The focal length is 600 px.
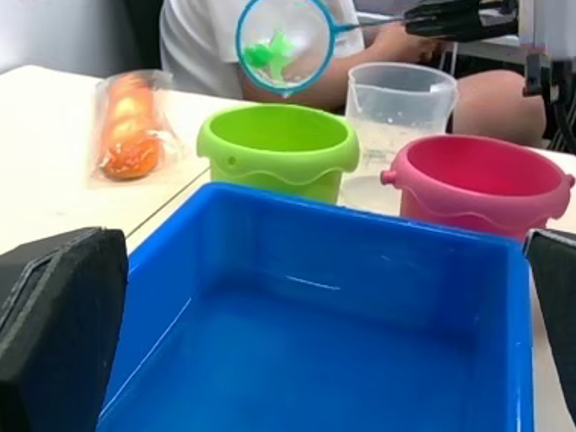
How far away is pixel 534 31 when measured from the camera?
0.364m

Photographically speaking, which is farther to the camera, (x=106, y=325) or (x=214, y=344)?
(x=214, y=344)

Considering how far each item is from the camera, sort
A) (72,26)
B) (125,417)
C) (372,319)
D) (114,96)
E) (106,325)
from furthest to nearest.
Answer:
(72,26)
(114,96)
(372,319)
(125,417)
(106,325)

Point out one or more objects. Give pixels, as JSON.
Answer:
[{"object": "clear cup", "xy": [400, 99]}]

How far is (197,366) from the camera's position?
30.7cm

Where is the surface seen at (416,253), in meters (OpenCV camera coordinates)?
(0.070, 0.021, 0.328)

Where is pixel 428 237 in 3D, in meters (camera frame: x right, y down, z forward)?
(0.076, 0.012, 0.323)

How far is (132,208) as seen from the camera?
1.623 ft

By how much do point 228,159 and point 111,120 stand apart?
261 mm

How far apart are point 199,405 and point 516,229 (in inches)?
8.06

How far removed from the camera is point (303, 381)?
30.3 centimetres

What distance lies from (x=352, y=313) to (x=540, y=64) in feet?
0.624

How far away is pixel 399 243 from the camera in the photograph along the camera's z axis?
1.081ft

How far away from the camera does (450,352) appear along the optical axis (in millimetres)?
329

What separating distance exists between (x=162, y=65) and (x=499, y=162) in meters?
0.772

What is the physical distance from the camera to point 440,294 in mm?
331

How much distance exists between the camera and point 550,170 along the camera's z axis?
0.361 meters

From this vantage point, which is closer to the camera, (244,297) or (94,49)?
(244,297)
